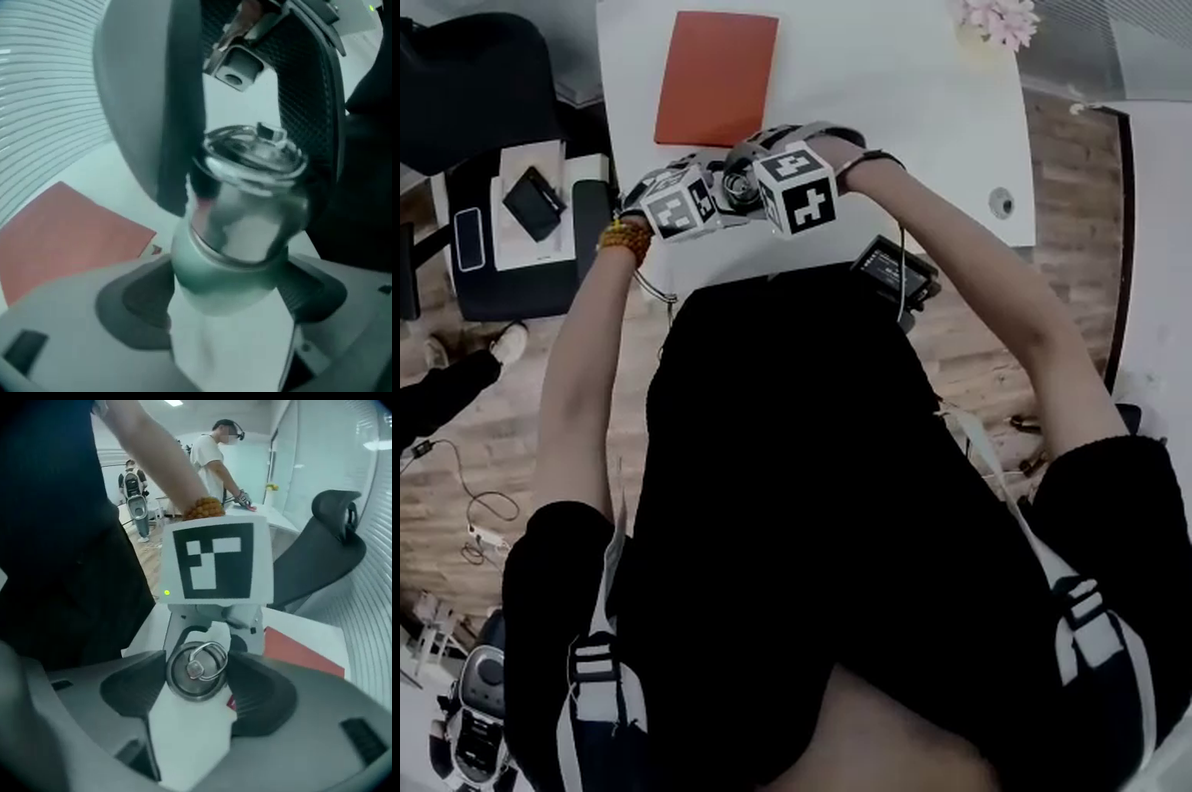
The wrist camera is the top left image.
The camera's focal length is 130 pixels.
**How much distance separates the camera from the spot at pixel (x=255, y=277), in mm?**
43 millimeters.

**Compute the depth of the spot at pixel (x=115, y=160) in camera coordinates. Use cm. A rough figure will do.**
36 centimeters.

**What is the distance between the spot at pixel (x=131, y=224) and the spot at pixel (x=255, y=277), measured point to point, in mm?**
136 millimeters.

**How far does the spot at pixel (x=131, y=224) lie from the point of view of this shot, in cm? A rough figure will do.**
14 centimeters.

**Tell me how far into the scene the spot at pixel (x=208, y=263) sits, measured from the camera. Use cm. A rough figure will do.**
4 centimeters.

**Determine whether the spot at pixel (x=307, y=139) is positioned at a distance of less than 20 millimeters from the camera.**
No.

